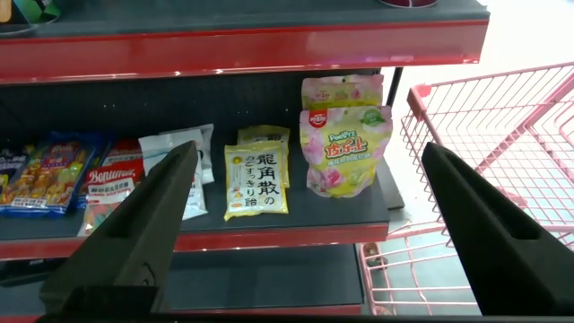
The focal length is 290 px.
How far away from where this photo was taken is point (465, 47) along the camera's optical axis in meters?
0.285

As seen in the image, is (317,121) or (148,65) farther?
(317,121)

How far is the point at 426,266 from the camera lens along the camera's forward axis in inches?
43.39

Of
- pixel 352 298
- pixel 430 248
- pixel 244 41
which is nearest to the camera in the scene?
pixel 244 41

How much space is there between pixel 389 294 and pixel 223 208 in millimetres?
649

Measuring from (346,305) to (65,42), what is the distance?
93.4cm

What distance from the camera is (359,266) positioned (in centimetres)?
99.3

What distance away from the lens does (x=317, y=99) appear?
1.975 ft

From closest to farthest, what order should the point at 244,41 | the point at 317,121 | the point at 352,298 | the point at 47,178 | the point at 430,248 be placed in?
the point at 244,41 < the point at 317,121 < the point at 47,178 < the point at 352,298 < the point at 430,248

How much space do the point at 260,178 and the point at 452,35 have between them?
459mm

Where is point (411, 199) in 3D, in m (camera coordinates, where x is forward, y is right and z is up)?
(1.264, 0.563, -0.166)

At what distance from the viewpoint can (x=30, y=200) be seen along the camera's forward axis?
2.054 ft

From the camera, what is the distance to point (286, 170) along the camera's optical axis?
27.03 inches

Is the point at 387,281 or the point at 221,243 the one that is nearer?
the point at 221,243

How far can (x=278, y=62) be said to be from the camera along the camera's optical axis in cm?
28.3

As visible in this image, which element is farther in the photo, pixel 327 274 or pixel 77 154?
pixel 327 274

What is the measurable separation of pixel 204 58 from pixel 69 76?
0.132m

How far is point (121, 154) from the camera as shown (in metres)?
0.715

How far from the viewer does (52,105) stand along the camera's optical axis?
71.4 centimetres

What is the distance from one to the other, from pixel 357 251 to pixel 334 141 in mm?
631

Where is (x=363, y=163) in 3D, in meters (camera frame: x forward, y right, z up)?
(0.592, 0.166, -0.005)

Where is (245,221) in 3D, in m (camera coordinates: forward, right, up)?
(0.610, -0.077, -0.124)

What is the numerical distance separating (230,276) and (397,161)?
88.4 centimetres
